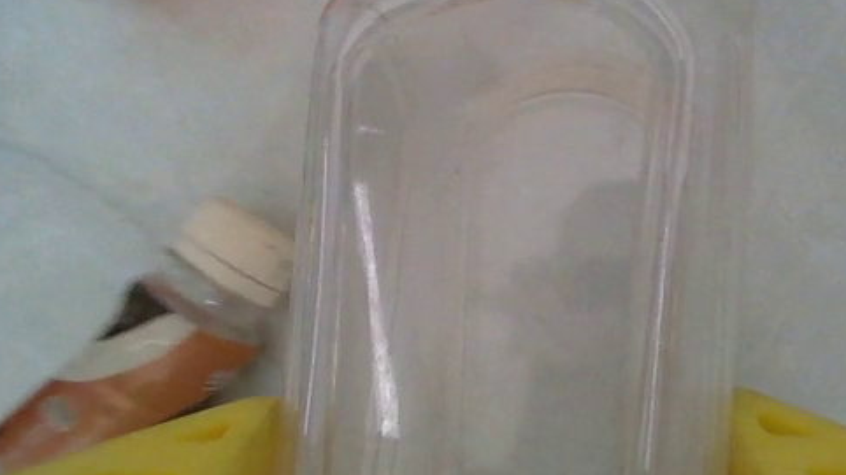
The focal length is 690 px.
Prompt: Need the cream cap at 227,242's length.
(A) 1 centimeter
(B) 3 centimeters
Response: B

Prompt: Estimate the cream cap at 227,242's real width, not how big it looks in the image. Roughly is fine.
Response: 2 centimeters

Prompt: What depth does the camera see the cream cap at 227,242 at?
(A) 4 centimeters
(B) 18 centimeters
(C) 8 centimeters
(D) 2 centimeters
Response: B

